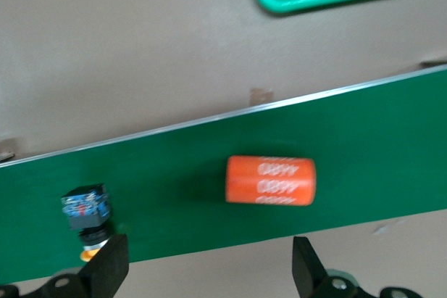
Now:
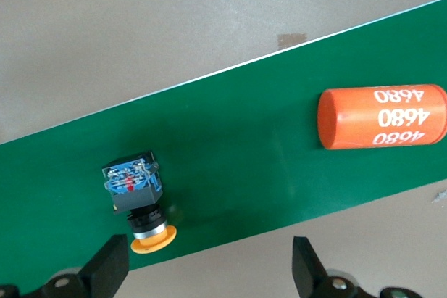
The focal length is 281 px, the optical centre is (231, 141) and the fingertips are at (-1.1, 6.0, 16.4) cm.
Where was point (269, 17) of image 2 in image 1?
[243, 75]
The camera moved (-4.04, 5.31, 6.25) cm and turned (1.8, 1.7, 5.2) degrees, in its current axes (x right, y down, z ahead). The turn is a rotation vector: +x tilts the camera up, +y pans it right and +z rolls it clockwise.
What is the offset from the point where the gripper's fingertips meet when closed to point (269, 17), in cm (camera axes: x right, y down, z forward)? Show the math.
In image 1: (243, 75)
Lens distortion: small
With the camera's turn undone = (243, 75) rotated by (-1.8, -1.7, -5.2) degrees = (229, 84)
Shift in y = 84 − 17 = 67 px
Pixels from centre = 84 − 141 = -57 px
Depth = (focal length × move down − pixels from centre × move ahead) ÷ shift = (281 × 5.31 − (-57) × 6.25) ÷ 67 = (1492.11 − (-356.25)) ÷ 67 = 1848.36 ÷ 67 = 27.6 cm
Right of the camera = (x − centre x) × depth ÷ focal length = (269 − 231) × 27.6 ÷ 281 = 3.7 cm
Down from the camera = (y − centre y) × depth ÷ focal length = (17 − 141) × 27.6 ÷ 281 = -12.2 cm
Offset = (right, down, depth) − fingertips = (3.7, -12.2, 27.6) − (-1.1, 6.0, 16.4) = (4.8, -18.2, 11.2) cm
Between the fingers? no
